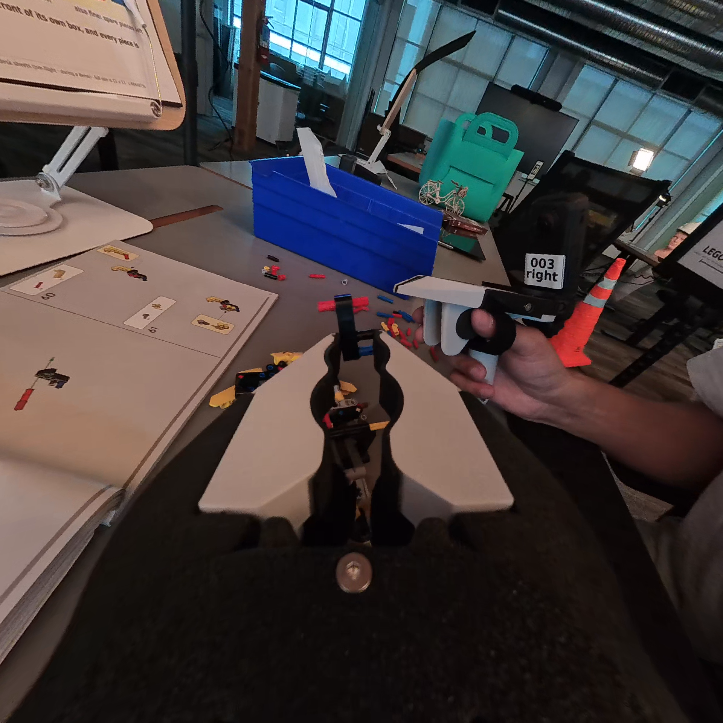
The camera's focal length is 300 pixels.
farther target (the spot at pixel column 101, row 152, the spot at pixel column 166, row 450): the spot at pixel column 101, row 152
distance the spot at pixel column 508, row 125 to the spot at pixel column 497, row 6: 253.5 inches
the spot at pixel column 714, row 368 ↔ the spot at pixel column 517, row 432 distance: 9.1 inches
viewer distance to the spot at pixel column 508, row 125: 40.9 inches
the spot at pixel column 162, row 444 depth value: 7.7 inches
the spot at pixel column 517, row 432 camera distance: 12.3 inches
